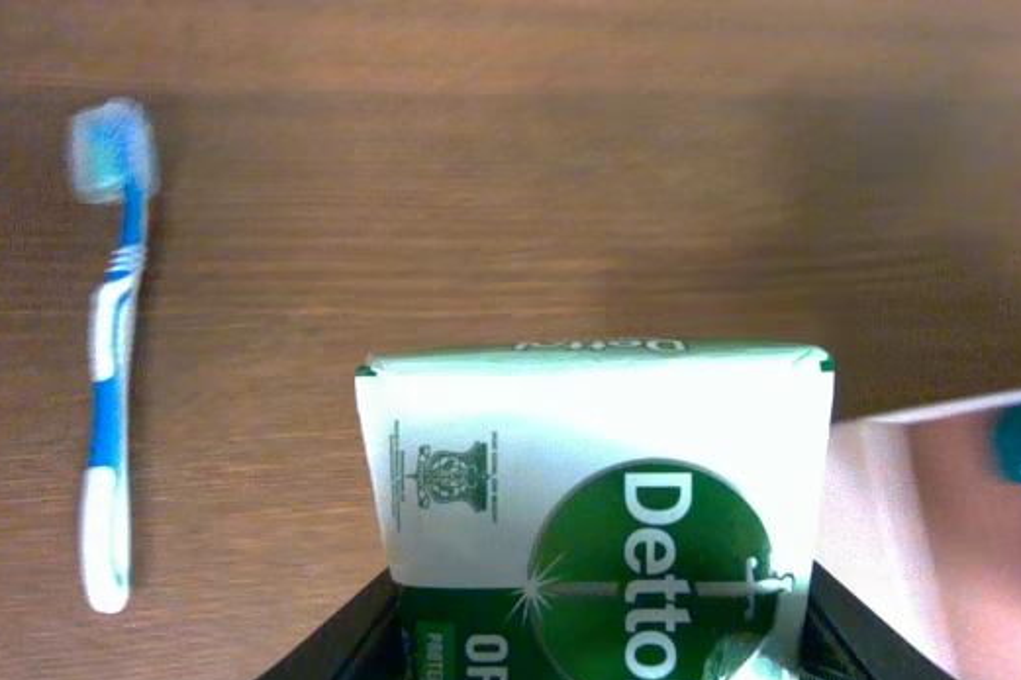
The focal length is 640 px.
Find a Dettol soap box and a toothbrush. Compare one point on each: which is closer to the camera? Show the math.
Dettol soap box: pixel (596, 488), depth ≈ 7.0 cm
Toothbrush: pixel (112, 353), depth ≈ 23.0 cm
Depths: 7.0 < 23.0
Closer: Dettol soap box
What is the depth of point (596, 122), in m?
0.29
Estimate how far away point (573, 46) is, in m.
0.30
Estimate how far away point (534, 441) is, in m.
0.07
